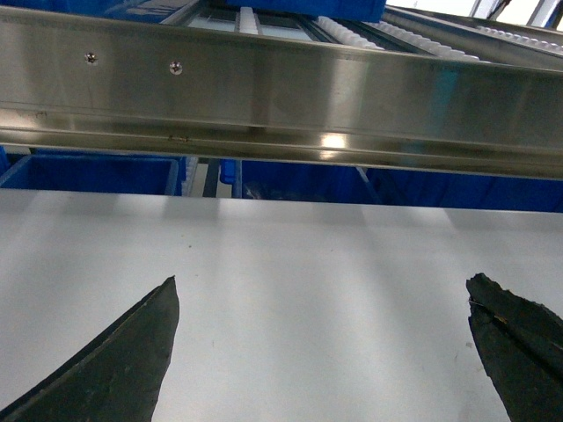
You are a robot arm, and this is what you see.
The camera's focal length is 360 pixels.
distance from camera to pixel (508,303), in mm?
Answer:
Looks like 84 millimetres.
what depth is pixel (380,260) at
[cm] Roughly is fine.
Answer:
Estimated at 36 centimetres.
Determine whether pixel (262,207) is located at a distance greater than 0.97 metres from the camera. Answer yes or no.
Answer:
No.
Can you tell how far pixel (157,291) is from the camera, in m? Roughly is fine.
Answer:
Depth: 0.09 metres.
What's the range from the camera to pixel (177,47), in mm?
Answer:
Maybe 248 millimetres.
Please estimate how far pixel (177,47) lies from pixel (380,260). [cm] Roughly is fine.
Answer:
I'd say 26 centimetres.
